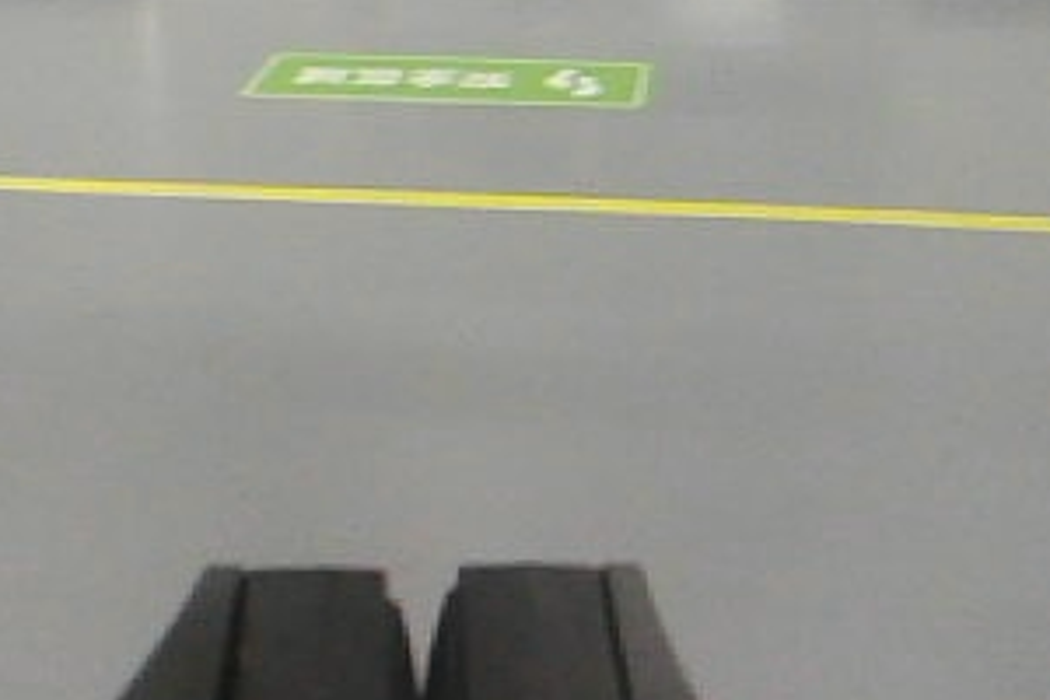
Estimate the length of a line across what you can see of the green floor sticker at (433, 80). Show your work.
Physical size: about 72.4 cm
Edges: (254, 76), (649, 86)
Apparent size = sqrt((649 - 254)^2 + (86 - 76)^2) = 395 px
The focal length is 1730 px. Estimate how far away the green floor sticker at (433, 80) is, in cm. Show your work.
Distance = focal length * physical size / apparent size = 1730 * 72.4 / 395 = 317.1 cm
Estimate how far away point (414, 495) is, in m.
1.84
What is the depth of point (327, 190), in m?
2.67
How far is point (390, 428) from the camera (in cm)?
197.6
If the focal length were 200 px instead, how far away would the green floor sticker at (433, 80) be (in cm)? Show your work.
Distance = focal length * physical size / apparent size = 200 * 72.4 / 395 = 36.7 cm
